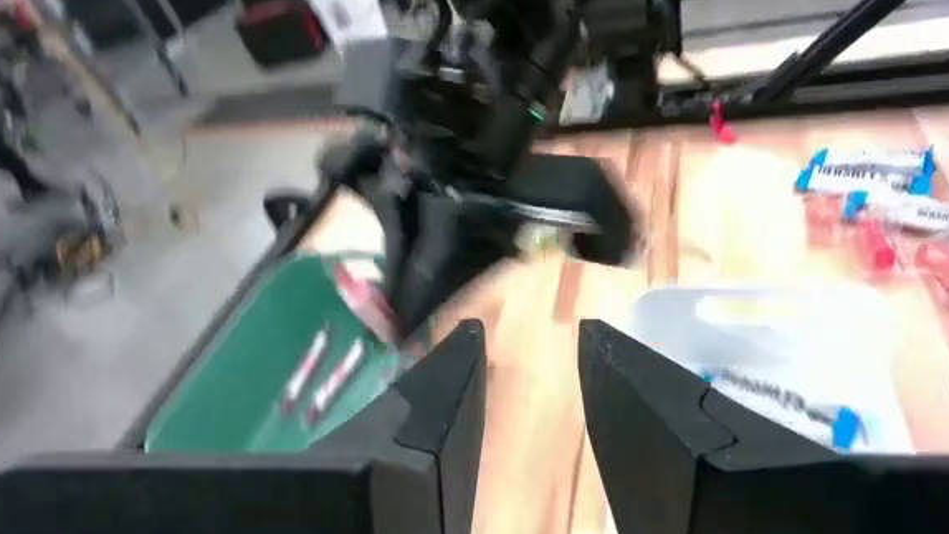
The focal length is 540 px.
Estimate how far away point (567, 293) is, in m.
0.457
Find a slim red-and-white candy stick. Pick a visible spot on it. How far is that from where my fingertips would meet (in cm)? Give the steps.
Where the fingertips would meet: at (533, 341), depth: about 11.0 cm
Slim red-and-white candy stick: at (344, 369), depth: about 44.2 cm
Ahead = object depth - fingertip depth = 44.2 - 11.0 = 33.2 cm
Right of the fingertips: about -12.5 cm
Down from the fingertips: about 8.2 cm
Straight-line distance = sqrt(ahead^2 + right^2 + down^2) = sqrt(33.2^2 + (-12.5)^2 + 8.2^2) = 36.4 cm
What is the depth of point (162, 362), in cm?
187.5
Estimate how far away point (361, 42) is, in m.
0.232
